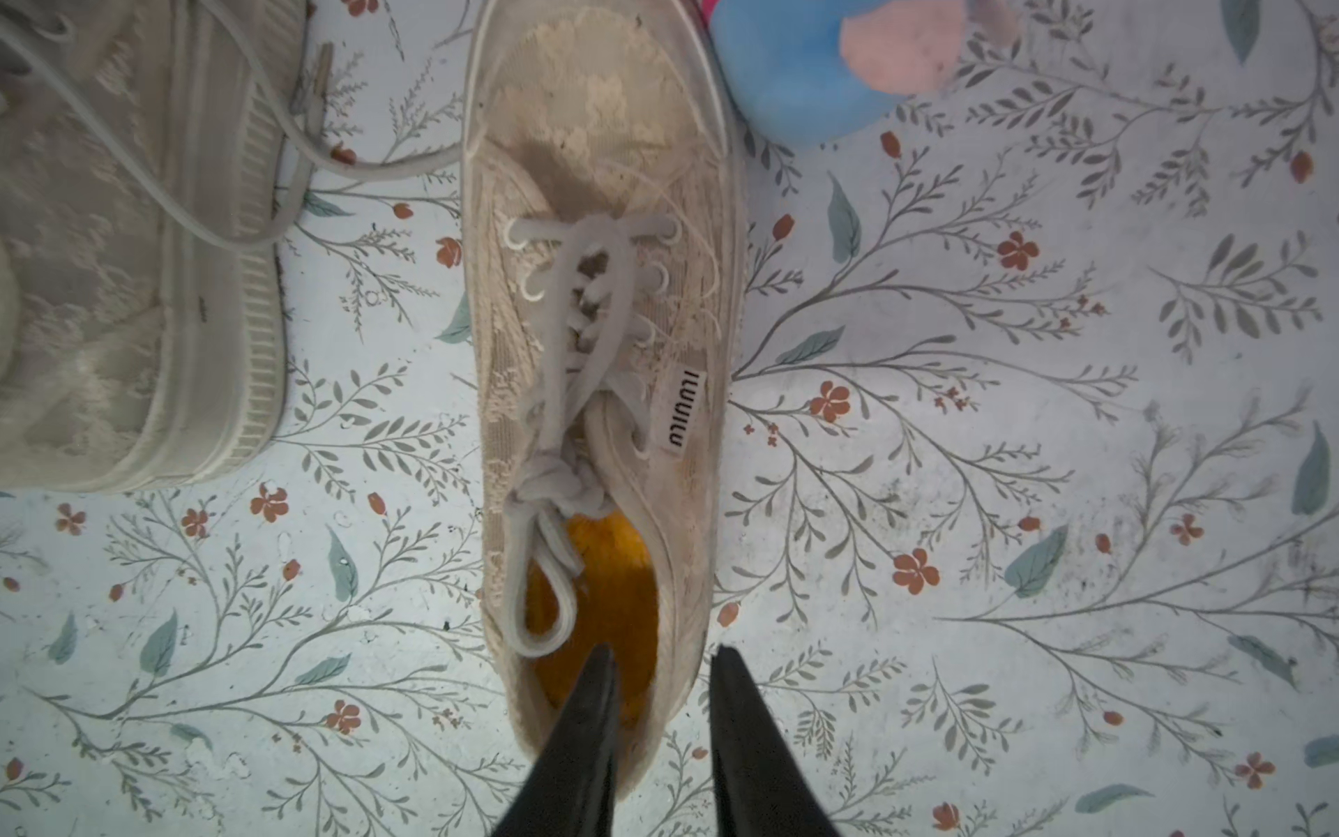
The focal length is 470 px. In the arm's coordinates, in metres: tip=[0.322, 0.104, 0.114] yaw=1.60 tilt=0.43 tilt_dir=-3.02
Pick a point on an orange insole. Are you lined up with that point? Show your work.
Orange insole: at (600, 602)
Going straight down, the gripper lands at: (671, 605)
Error right in the picture ≈ -0.021 m
Error up in the picture ≈ -0.004 m
Picture right, in the arm's axes = (cos(yaw), sin(yaw)) = (cos(1.60), sin(1.60)) = (-0.029, 1.000)
Picture up, in the arm's axes = (-sin(yaw), cos(yaw)) = (-1.000, -0.029)
Move = error right · picture right + error up · picture up = -0.021 · (-0.029, 1.000) + (-0.004) · (-1.000, -0.029) = (0.005, -0.021) m
New position = tip + move = (0.322, 0.104) + (0.005, -0.021) = (0.327, 0.083) m
Distance to move = √(0.005² + (-0.021)²) = 0.022 m
Lined up (within 0.02 m)? 0.022 ≥ 0.02, so no
